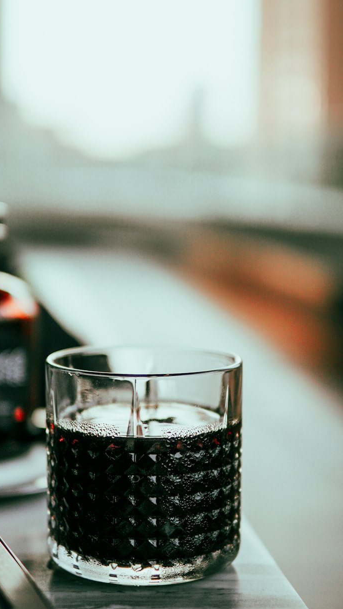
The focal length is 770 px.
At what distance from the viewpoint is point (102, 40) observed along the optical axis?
15.9ft

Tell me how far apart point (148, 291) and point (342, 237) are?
0.70m

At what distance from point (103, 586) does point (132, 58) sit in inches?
183

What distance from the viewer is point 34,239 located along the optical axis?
3.70 metres

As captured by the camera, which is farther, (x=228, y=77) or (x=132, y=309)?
(x=228, y=77)

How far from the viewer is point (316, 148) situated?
3.33 metres

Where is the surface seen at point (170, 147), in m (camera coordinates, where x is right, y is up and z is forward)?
(-0.01, 0.90, 4.43)

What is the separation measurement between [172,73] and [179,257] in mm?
1722

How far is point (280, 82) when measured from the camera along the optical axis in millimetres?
4470

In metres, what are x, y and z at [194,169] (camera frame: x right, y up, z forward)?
(0.12, 0.75, 4.28)

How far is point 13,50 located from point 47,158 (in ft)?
2.47

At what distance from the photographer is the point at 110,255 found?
2762 mm

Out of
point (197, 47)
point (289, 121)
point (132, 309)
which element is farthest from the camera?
point (197, 47)

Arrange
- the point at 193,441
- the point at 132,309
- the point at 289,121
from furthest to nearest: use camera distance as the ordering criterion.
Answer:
the point at 289,121, the point at 132,309, the point at 193,441

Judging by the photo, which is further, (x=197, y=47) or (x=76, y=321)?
(x=197, y=47)

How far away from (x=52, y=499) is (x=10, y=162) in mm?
4657

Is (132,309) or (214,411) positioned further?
(132,309)

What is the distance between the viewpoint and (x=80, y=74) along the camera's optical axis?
4937mm

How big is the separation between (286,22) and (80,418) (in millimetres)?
4684

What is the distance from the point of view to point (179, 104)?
4.22 metres

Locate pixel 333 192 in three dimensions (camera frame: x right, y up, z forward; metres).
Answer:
(0.59, 0.41, 2.85)

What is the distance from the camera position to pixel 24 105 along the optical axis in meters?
4.56

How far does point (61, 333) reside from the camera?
0.83 meters
